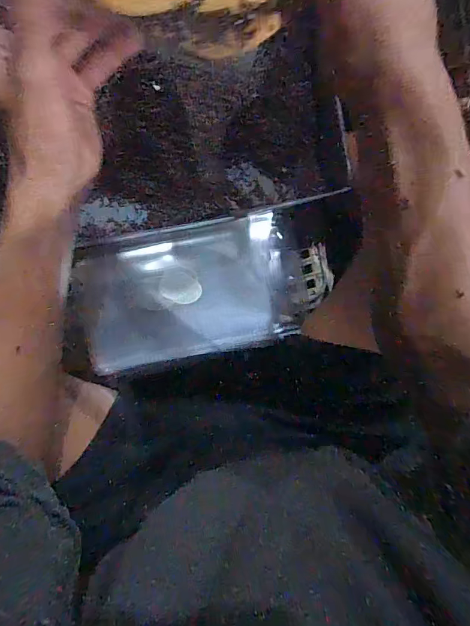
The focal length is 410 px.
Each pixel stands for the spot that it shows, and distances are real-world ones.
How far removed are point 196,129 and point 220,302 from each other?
0.676 ft

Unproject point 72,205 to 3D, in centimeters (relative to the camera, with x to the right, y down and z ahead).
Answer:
(-10.4, -6.9, 24.1)

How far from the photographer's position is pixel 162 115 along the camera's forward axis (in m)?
0.438

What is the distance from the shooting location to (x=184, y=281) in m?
0.456

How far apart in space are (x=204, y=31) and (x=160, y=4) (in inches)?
1.13

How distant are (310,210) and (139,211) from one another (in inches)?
8.46

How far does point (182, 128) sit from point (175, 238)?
13.2cm

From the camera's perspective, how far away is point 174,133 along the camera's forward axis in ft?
1.487

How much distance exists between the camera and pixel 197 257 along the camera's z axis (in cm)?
46.0

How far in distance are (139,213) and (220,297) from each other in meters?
0.142

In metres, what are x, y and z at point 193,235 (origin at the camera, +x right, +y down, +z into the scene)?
(-0.050, -0.093, 0.459)

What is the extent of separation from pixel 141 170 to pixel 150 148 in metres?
0.027

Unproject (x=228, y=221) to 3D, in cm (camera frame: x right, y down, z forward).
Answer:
(-1.0, -11.0, 46.6)

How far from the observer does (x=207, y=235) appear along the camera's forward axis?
1.517 ft

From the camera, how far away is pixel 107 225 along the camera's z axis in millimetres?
456

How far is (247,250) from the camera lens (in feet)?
1.545

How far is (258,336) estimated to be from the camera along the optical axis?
469 millimetres

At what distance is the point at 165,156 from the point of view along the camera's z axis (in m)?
0.460
